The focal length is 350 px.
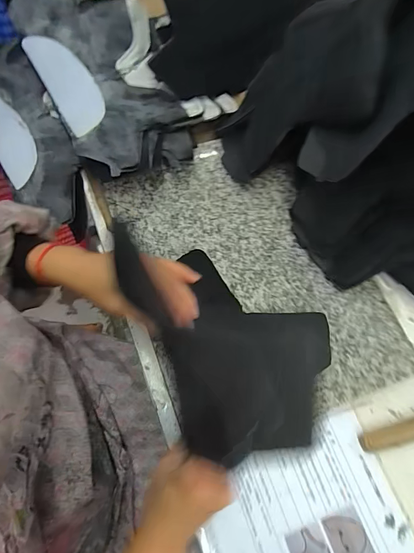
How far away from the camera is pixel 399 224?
16.27 inches

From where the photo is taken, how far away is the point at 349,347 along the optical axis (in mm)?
428

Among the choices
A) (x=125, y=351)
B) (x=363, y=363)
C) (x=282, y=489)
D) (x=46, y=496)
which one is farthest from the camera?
(x=125, y=351)

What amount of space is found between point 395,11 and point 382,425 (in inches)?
16.50

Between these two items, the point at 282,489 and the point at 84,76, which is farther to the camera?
the point at 84,76

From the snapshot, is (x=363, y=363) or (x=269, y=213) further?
(x=269, y=213)

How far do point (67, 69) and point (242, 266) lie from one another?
38.8 cm

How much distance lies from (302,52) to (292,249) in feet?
0.78

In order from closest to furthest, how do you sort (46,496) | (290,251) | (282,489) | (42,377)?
(42,377) < (46,496) < (282,489) < (290,251)

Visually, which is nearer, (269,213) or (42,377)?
(42,377)

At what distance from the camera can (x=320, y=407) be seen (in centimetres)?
38.9

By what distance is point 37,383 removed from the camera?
0.30 m

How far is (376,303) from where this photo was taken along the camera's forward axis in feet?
1.49

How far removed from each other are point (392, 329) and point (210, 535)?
31.3cm

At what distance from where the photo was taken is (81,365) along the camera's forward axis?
47.5 centimetres

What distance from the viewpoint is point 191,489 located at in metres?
0.28

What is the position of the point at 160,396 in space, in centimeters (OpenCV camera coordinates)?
(-5.5, 14.0, 40.4)

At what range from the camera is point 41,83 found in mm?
518

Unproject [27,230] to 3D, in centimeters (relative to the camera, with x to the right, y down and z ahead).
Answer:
(-18.8, -4.8, 35.9)

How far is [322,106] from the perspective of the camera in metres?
0.38

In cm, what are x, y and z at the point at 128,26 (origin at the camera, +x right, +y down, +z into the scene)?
(-12.2, -38.8, 54.3)

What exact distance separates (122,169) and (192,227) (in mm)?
114

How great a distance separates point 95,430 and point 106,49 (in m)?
0.53
